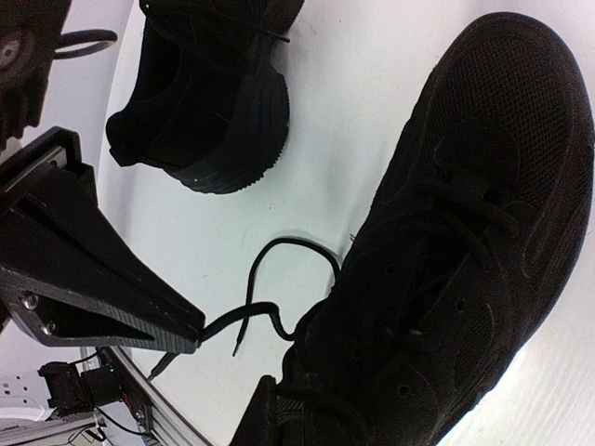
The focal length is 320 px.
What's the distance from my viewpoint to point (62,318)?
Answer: Maybe 10.4 cm.
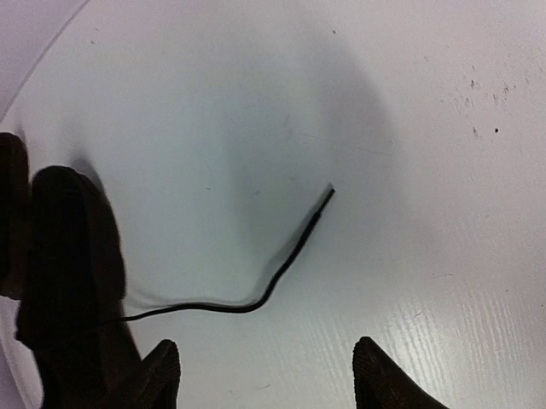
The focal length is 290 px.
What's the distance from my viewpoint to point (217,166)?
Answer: Maybe 22.2 cm.
